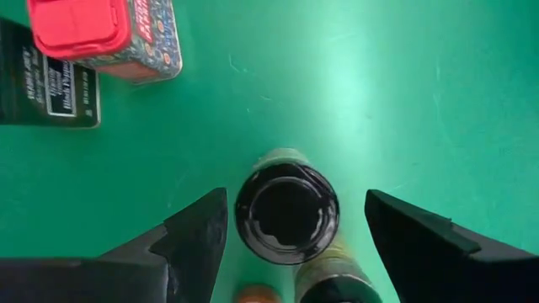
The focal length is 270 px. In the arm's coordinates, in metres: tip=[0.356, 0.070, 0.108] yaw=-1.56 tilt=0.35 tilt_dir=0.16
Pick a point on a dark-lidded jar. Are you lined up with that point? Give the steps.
Dark-lidded jar: at (285, 212)
Going straight down, the gripper lands at: (298, 198)
Gap right in the image ~ -0.005 m
Gap up in the image ~ -0.006 m
Image right, in the arm's axes = (cos(yaw), sin(yaw)) = (cos(-1.56), sin(-1.56)) = (0.011, -1.000)
Image up, in the arm's axes = (-sin(yaw), cos(yaw)) = (1.000, 0.011)
Move = gap right * image right + gap up * image up = -0.005 * (0.011, -1.000) + (-0.006) * (1.000, 0.011) = (-0.006, 0.005) m
Target = tip + move = (0.356, 0.070) + (-0.006, 0.005) = (0.350, 0.075) m
Distance to move = sqrt((-0.006)**2 + 0.005**2) = 0.008 m
Lined up (within 0.02 m)? 0.008 < 0.02, so yes
